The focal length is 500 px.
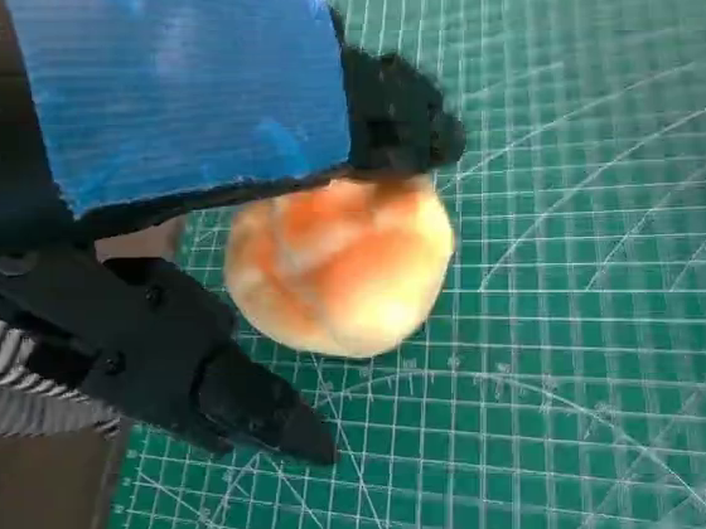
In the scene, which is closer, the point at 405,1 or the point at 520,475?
the point at 520,475

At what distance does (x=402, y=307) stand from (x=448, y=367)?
34 millimetres

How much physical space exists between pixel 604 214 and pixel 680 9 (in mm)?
98

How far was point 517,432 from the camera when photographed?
0.518 feet

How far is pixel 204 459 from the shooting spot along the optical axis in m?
0.185

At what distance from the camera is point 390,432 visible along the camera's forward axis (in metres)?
0.169

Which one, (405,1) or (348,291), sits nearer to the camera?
(348,291)

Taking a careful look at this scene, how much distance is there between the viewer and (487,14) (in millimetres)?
227

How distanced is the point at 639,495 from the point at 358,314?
95 millimetres

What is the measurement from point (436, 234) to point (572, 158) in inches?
2.85

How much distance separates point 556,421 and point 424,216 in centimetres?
7.6

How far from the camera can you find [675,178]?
0.570ft

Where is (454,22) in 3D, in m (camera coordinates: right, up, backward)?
(0.048, 0.115, -0.231)

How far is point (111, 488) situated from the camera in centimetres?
19.0

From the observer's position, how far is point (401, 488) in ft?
0.529

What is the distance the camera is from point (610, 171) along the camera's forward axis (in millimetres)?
181

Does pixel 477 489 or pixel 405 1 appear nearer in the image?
pixel 477 489

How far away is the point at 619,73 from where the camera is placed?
0.196m

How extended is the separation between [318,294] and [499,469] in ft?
0.258

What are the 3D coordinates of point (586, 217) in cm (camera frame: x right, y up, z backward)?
(8.3, 1.7, -17.8)

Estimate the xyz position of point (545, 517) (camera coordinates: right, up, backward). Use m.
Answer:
(0.056, -0.074, -0.147)
